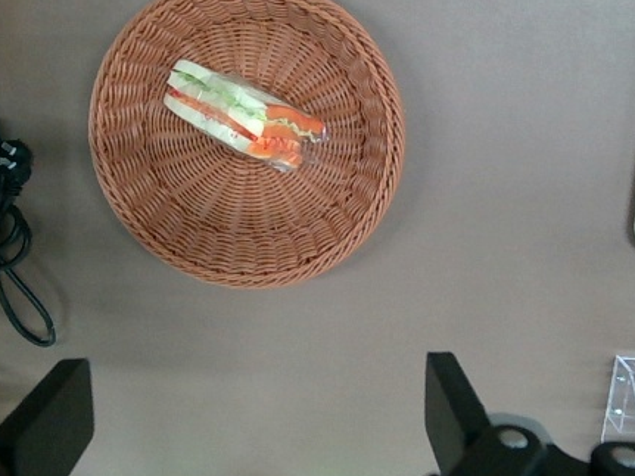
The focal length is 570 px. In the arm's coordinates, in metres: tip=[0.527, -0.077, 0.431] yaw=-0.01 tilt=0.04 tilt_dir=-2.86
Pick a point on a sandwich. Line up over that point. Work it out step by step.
Sandwich: pixel (242, 112)
Spot straight below the gripper: (338, 148)
Gap right in the image ≈ -0.079 m
Gap up in the image ≈ 0.043 m
Image right, in the arm's axes = (cos(yaw), sin(yaw)) = (cos(-0.01), sin(-0.01)) = (1.000, -0.010)
Image up, in the arm's axes = (-sin(yaw), cos(yaw)) = (0.010, 1.000)
Move = gap right × image right + gap up × image up = -0.079 × (1.000, -0.010) + 0.043 × (0.010, 1.000) = (-0.079, 0.044) m
New position = tip + move = (0.527, -0.077) + (-0.079, 0.044) = (0.448, -0.033) m
Distance to move = √((-0.079)² + 0.044²) = 0.090 m
Lined up before the move (within 0.02 m)? 0.090 ≥ 0.02, so no
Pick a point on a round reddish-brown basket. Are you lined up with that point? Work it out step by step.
Round reddish-brown basket: pixel (305, 252)
Spot straight below the gripper: (338, 148)
Gap right in the image ≈ -0.033 m
Gap up in the image ≈ -0.100 m
Image right, in the arm's axes = (cos(yaw), sin(yaw)) = (cos(-0.01), sin(-0.01)) = (1.000, -0.010)
Image up, in the arm's axes = (-sin(yaw), cos(yaw)) = (0.010, 1.000)
Move = gap right × image right + gap up × image up = -0.033 × (1.000, -0.010) + (-0.100) × (0.010, 1.000) = (-0.034, -0.100) m
New position = tip + move = (0.527, -0.077) + (-0.034, -0.100) = (0.493, -0.177) m
Distance to move = √((-0.034)² + (-0.100)²) = 0.106 m
Lined up (within 0.02 m)? 0.106 ≥ 0.02, so no
